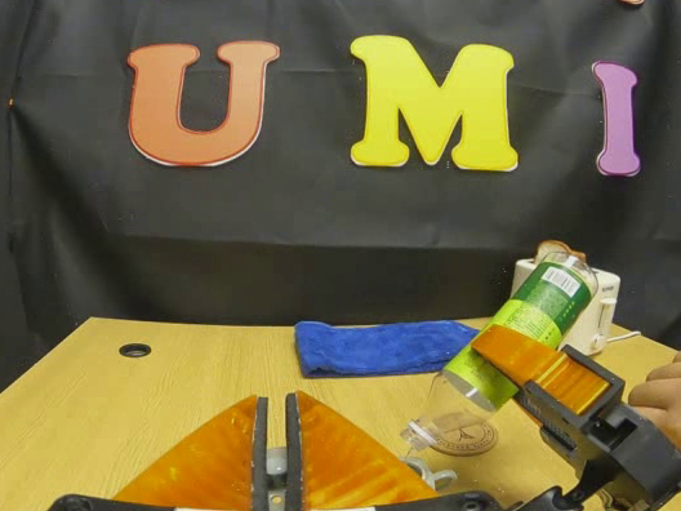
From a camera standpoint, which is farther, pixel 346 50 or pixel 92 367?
pixel 346 50

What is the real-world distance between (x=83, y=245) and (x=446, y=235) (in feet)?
2.36

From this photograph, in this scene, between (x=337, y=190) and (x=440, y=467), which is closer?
(x=440, y=467)

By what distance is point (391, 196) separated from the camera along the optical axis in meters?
0.75

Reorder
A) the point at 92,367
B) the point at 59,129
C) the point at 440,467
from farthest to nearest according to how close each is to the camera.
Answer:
the point at 59,129, the point at 92,367, the point at 440,467

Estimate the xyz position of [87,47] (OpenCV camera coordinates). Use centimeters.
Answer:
(-52.5, -50.8, 65.0)

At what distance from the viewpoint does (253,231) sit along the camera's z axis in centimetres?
73.7

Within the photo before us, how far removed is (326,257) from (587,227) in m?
0.58

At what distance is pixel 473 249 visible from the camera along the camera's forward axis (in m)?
0.77

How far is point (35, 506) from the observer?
0.703ft

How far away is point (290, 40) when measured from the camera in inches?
28.26

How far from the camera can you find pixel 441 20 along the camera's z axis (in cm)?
71.8

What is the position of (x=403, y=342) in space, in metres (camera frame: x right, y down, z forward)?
(0.106, 0.162, 0.661)

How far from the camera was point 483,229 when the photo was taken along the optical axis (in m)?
0.77

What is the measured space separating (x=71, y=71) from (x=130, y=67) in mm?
137

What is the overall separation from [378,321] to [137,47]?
0.82 metres

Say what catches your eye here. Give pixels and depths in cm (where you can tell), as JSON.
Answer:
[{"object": "white box", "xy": [609, 290], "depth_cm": 57.7}, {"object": "bottle", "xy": [525, 325]}, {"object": "coaster", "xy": [467, 438], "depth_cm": 42.0}, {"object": "wooden table", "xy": [93, 429], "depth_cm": 36.2}, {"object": "folded blue cloth", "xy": [369, 349], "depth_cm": 64.5}]

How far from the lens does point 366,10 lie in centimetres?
71.0
